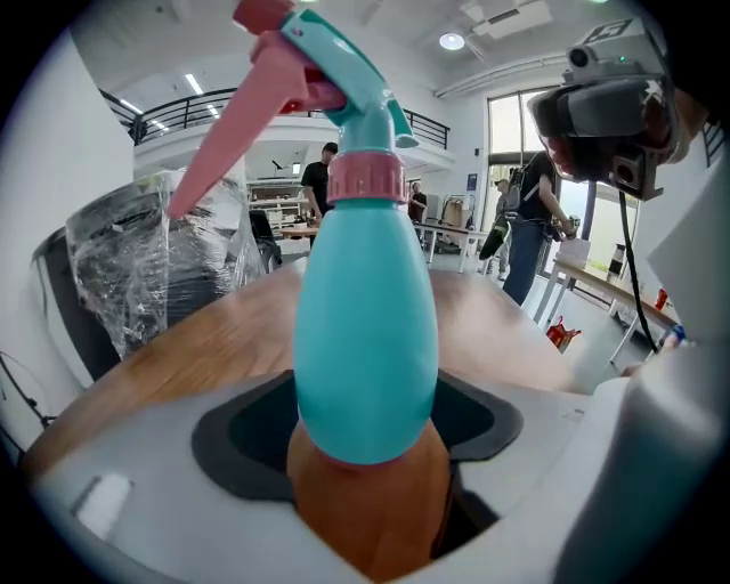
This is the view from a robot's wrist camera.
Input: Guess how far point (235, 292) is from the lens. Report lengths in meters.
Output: About 0.31 meters.
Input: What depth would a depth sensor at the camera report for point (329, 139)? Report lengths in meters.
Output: About 2.69 meters.
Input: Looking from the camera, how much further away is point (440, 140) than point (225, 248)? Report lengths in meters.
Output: About 2.96 meters.
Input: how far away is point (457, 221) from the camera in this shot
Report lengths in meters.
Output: About 3.54 meters.
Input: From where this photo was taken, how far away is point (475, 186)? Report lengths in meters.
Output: About 3.24 meters.
